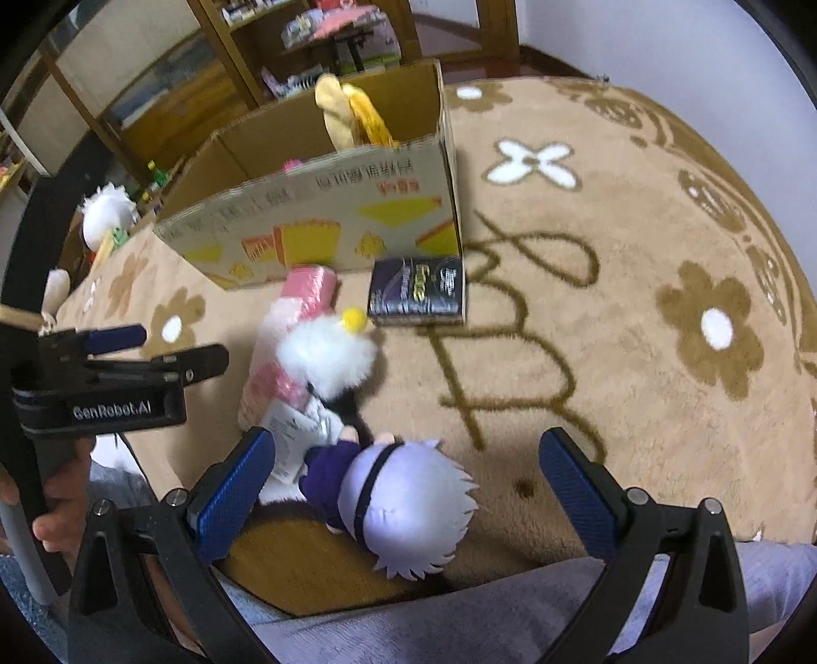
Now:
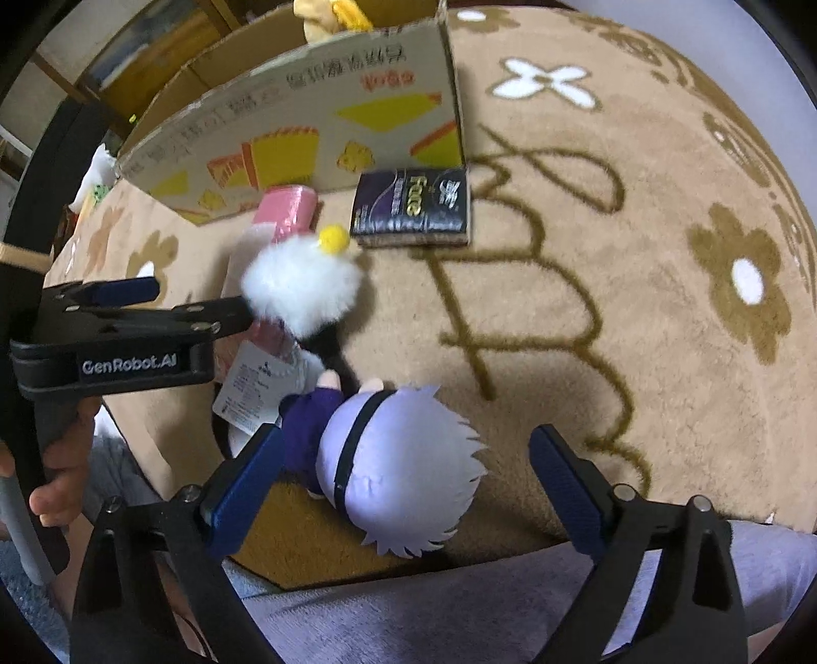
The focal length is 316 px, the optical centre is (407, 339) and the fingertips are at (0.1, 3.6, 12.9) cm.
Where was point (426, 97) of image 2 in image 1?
[429, 200]
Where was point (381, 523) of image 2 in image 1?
[391, 546]
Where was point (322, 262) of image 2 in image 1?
[345, 339]
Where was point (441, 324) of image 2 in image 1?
[441, 389]
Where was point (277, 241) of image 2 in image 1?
[305, 317]
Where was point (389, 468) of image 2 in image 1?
[400, 500]
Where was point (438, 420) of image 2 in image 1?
[438, 465]
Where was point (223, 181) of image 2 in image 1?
[254, 256]
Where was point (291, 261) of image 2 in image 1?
[321, 337]
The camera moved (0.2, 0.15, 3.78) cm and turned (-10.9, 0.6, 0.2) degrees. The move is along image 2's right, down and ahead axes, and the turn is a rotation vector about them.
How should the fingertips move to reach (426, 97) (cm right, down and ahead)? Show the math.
In image 1: (429, 200)
Lens distortion: too large to triangulate
Depth ≈ 11.8 cm
Right of the camera ≈ 0.9 cm
Down from the camera ≈ -11.6 cm
From the fingertips = (right, down, depth) - fingertips = (0.9, -11.6, 11.8) - (0.1, 3.6, 12.9) = (0.8, -15.2, -1.1) cm
Would closing now pinch that exact spot? no
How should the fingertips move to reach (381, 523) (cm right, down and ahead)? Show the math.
In image 1: (391, 546)
Lens distortion: too large to triangulate
Depth ≈ 11.2 cm
Right of the camera ≈ -1.1 cm
Down from the camera ≈ 7.5 cm
From the fingertips = (right, down, depth) - fingertips = (-1.1, 7.5, 11.2) - (0.1, 3.6, 12.9) = (-1.2, 3.9, -1.7) cm
Would closing now pinch that exact spot? no
